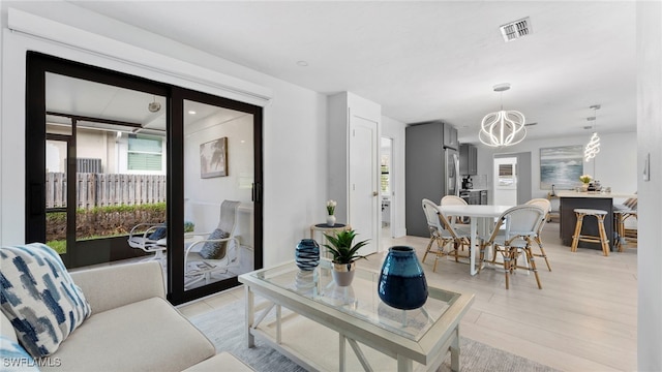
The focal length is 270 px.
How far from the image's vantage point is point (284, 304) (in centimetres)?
150

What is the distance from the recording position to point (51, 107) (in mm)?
1936

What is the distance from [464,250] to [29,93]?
515 cm

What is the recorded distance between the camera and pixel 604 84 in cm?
348

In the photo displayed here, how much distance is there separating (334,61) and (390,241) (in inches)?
142

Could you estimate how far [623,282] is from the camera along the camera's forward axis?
295 cm

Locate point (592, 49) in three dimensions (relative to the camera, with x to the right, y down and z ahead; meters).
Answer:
(2.44, -1.28, 2.56)

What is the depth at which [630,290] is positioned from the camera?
8.90ft

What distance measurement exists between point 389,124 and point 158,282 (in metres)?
4.73

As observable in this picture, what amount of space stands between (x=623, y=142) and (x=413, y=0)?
27.9 ft

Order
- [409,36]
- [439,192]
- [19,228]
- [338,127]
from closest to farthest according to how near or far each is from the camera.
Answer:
[19,228] < [409,36] < [338,127] < [439,192]

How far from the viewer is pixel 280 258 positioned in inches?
130

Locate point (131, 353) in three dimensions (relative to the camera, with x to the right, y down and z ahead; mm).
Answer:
(-770, 650, 1057)

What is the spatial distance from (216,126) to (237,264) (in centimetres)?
150

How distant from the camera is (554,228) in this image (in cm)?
647

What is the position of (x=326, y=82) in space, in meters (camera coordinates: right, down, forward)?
(-0.06, -1.30, 3.41)

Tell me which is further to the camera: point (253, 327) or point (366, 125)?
point (366, 125)

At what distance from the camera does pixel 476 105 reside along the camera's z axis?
14.9 feet

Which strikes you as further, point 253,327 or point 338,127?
point 338,127

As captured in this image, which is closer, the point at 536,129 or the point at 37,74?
the point at 37,74

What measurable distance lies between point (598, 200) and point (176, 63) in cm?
639

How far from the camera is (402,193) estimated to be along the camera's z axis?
5859 millimetres

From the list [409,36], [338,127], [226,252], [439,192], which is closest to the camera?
[409,36]
